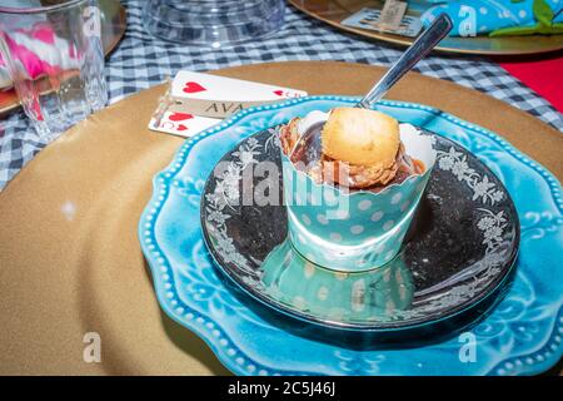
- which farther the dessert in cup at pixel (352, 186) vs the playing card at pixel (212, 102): playing card
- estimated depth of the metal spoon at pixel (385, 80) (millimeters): 414
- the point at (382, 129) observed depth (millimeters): 351
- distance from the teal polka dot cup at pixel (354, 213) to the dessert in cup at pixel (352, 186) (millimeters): 11
